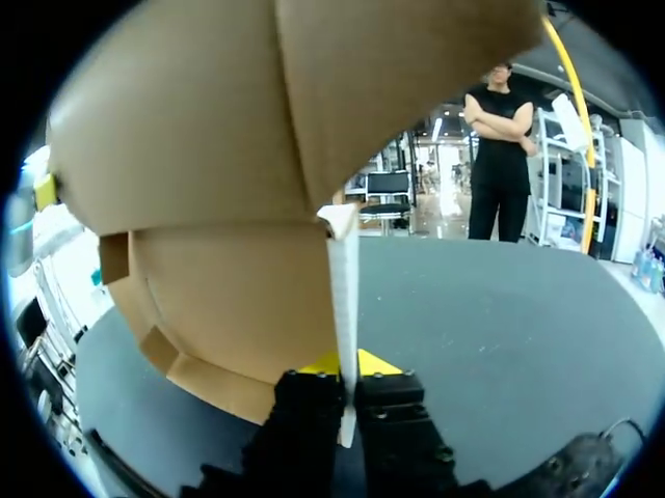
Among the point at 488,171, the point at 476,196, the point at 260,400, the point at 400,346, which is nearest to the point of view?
the point at 260,400

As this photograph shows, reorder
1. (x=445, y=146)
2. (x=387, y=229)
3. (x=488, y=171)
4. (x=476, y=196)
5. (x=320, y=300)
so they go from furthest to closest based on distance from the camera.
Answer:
(x=445, y=146) → (x=387, y=229) → (x=476, y=196) → (x=488, y=171) → (x=320, y=300)

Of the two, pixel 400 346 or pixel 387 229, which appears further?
pixel 387 229

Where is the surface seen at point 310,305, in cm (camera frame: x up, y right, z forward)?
(-1.9, -1.9, 10.6)

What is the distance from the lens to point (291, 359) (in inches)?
5.04

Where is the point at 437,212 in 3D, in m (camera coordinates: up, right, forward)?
(1.039, 1.725, 3.829)

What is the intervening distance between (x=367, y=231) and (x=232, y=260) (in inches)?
105.05

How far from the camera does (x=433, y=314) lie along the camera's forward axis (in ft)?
0.780

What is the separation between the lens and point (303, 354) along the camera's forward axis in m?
0.123

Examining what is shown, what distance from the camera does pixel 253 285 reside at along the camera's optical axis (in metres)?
0.107

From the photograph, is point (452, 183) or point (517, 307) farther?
point (452, 183)

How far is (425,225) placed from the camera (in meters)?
3.217

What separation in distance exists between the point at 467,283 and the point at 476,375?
0.547 ft

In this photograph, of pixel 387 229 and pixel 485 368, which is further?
pixel 387 229

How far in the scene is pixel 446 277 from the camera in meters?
0.312

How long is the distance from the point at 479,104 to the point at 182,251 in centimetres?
133.9

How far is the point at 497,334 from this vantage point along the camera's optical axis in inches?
7.31

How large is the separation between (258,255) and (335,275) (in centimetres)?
5.2

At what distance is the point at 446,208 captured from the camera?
3.896 m

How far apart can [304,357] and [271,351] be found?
2.3cm

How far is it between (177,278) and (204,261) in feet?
0.124

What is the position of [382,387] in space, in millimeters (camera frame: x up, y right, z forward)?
(-44, 13, 69)

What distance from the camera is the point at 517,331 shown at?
7.07 inches
